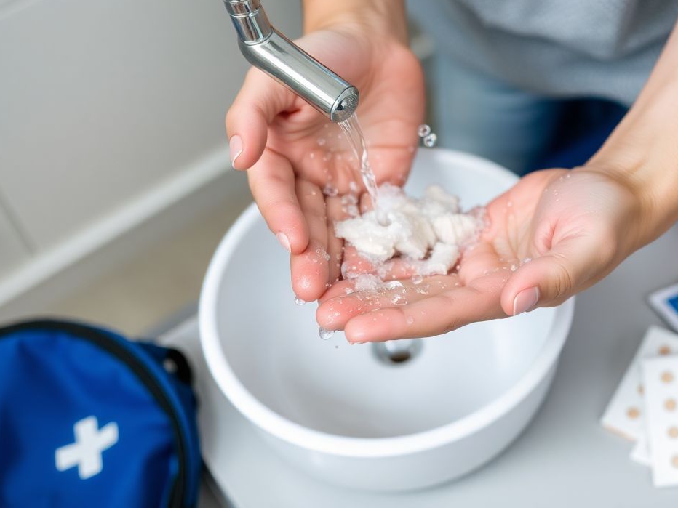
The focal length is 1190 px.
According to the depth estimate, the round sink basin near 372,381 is 727 millimetres from the camera.
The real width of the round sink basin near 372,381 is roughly 206 millimetres.
